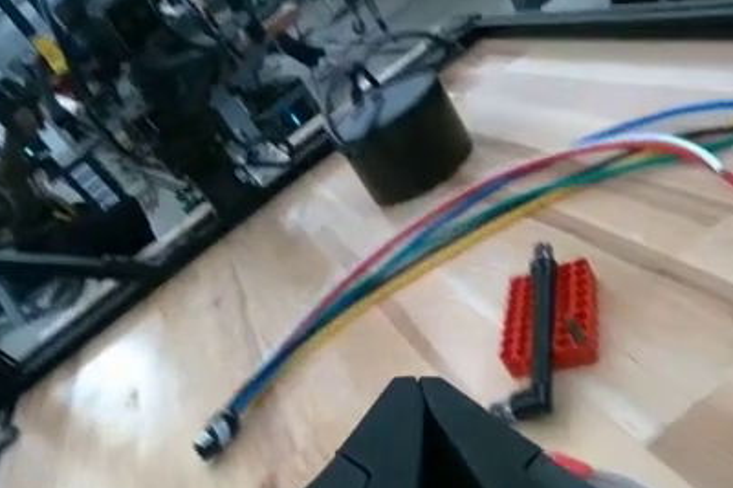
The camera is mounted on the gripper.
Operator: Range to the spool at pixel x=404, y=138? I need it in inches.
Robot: About 19.0in.
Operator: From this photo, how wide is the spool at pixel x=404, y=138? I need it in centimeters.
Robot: About 10.0cm.
